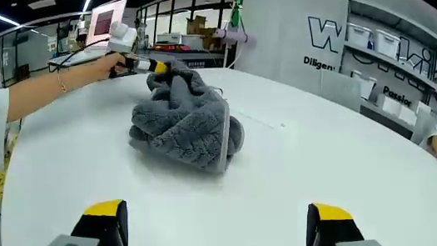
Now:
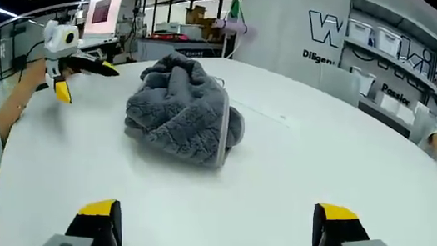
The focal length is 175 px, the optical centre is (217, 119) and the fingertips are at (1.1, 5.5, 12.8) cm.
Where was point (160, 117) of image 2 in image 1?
[164, 123]
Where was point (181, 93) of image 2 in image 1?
[183, 102]
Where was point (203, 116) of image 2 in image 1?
[206, 121]
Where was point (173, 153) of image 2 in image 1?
[177, 157]
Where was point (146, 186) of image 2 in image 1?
[150, 191]
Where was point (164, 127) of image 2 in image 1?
[169, 132]
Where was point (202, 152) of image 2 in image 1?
[205, 155]
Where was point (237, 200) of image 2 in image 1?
[237, 204]
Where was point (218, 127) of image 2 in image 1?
[220, 131]
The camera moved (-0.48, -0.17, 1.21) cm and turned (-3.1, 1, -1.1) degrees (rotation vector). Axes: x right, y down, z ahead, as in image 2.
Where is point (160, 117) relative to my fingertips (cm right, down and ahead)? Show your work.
Same point in image 1: (164, 123)
Lens distortion: small
Corrected for the turn = (164, 123) rotated by (3.1, -1, 1.1) degrees = (161, 112)
Parallax in y = 112 - 117 = -5 px, too small to triangulate
Depth by eye ≈ 21.2 cm
Right of the camera ≈ -7.2 cm
Down from the camera ≈ -0.3 cm
From the fingertips = (right, down, depth) - fingertips = (-7.2, -0.3, 21.2) - (1.1, 5.5, 12.8) = (-8.3, -5.8, 8.4) cm
Between the fingers? no
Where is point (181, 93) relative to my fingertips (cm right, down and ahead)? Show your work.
Same point in image 1: (183, 102)
Lens distortion: small
Corrected for the turn = (183, 102) rotated by (3.1, -1, 1.1) degrees = (180, 92)
Parallax in x = 180 - 181 = -1 px, too small to triangulate
Depth by eye ≈ 24.2 cm
Right of the camera ≈ -5.2 cm
Down from the camera ≈ -3.6 cm
From the fingertips = (right, down, depth) - fingertips = (-5.2, -3.6, 24.2) - (1.1, 5.5, 12.8) = (-6.3, -9.1, 11.4) cm
Between the fingers? no
